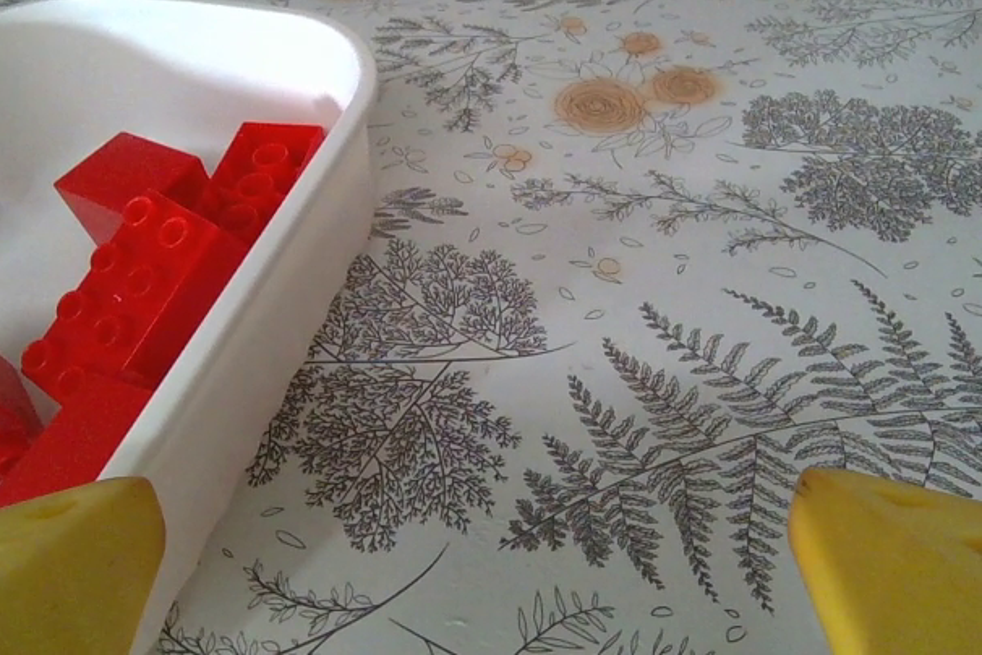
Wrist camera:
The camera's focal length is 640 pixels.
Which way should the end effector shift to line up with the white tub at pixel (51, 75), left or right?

left

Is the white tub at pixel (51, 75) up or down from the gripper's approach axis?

up

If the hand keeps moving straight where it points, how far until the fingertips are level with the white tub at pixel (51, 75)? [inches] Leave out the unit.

7.0

